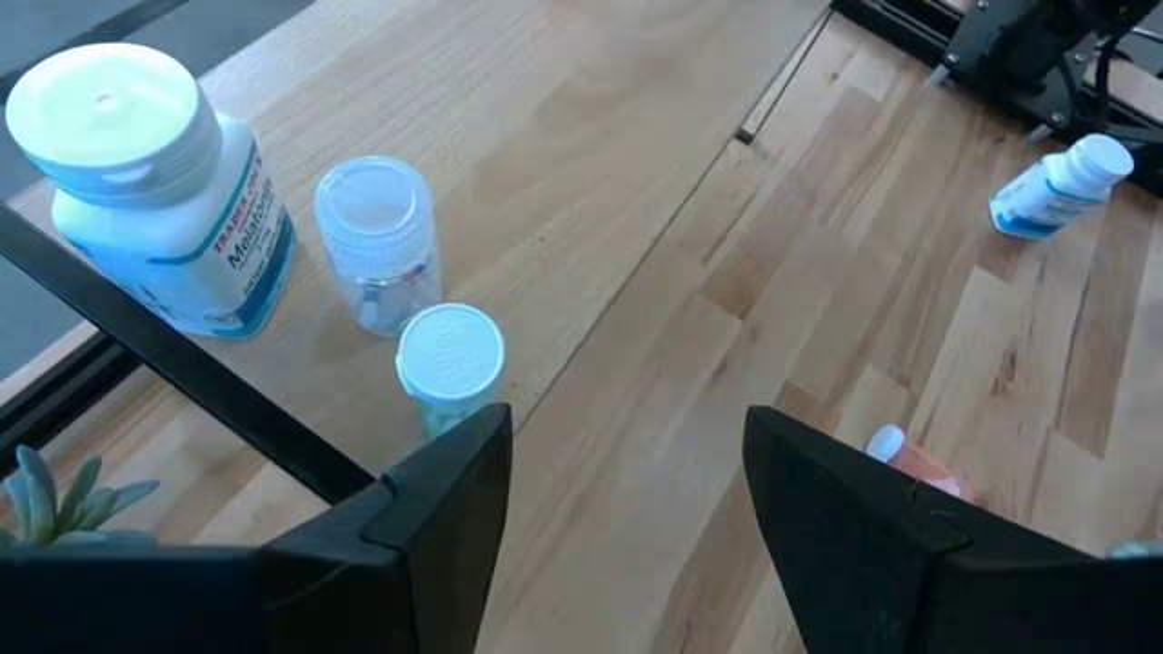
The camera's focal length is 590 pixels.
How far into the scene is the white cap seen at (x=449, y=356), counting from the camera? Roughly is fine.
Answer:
About 0.15 m
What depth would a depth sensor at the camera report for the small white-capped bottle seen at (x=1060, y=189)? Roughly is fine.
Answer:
About 0.44 m
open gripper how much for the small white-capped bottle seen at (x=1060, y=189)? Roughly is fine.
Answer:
About 0.05 m
